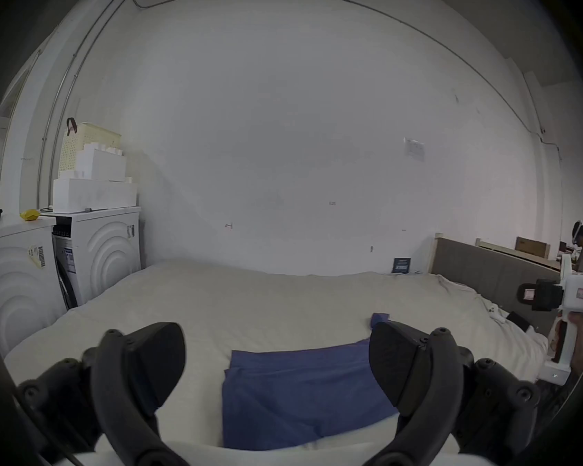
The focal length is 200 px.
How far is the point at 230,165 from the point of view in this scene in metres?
1.141

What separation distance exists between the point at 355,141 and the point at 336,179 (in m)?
0.317

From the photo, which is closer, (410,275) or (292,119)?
(292,119)

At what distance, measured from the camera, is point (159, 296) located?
655 mm

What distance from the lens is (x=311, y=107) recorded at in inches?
44.91

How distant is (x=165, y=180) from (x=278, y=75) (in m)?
1.071

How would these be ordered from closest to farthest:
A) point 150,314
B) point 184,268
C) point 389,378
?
point 389,378
point 150,314
point 184,268

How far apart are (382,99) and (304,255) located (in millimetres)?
1335

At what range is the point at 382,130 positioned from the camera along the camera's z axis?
122.1cm

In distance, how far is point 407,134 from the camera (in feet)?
4.097

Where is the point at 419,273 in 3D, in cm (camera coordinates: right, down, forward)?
(106.1, 32.8, 138.7)

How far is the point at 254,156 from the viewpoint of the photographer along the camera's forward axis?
3.775 ft

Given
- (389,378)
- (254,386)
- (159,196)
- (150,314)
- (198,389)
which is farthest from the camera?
(159,196)

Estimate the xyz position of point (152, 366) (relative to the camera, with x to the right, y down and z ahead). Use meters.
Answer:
(-0.054, 0.054, 0.053)

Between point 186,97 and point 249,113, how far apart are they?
0.498 m

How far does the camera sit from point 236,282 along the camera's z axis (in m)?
0.958

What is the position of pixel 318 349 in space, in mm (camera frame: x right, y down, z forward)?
(85, 349, 517)

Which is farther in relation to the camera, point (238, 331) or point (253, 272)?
point (253, 272)

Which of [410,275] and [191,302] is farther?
[410,275]

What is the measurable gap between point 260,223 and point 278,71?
3.589 ft

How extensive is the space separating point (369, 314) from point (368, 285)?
0.352 metres

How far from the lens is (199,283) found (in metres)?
0.860

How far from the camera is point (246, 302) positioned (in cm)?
76.8
